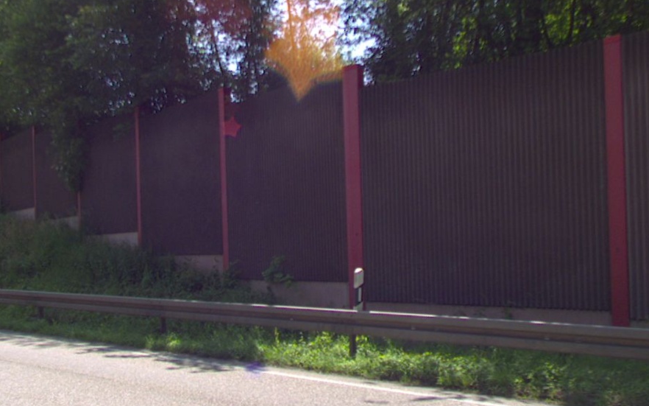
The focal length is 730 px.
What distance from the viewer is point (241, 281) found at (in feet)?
48.4

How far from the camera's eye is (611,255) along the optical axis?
9.85 metres

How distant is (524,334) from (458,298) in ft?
8.59

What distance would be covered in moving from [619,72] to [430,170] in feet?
9.35

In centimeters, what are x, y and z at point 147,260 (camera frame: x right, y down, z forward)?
(-416, 131, 1682)

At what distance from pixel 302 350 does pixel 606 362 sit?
151 inches

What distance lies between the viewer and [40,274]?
752 inches

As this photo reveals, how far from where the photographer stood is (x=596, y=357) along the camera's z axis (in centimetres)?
856

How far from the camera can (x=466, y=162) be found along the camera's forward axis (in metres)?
11.1

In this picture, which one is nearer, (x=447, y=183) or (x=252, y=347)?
(x=252, y=347)

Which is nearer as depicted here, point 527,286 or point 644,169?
point 644,169

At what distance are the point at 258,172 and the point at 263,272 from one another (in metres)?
1.89

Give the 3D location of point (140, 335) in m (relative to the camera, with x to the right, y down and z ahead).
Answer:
(-3.10, 2.17, 12.05)

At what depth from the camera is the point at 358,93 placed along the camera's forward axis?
485 inches

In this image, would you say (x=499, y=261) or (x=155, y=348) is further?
(x=155, y=348)

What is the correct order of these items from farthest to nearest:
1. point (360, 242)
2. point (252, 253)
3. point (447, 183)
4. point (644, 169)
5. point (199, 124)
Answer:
1. point (199, 124)
2. point (252, 253)
3. point (360, 242)
4. point (447, 183)
5. point (644, 169)

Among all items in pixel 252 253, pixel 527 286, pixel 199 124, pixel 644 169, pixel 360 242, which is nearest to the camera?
pixel 644 169

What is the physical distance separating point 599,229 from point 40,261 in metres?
14.7

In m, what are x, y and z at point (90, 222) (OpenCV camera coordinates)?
(-6.67, 0.52, 20.28)

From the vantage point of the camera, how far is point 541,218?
10387 mm

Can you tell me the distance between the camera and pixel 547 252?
10.4 meters

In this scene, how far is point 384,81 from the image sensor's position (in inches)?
517

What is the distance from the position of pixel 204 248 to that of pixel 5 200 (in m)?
14.5
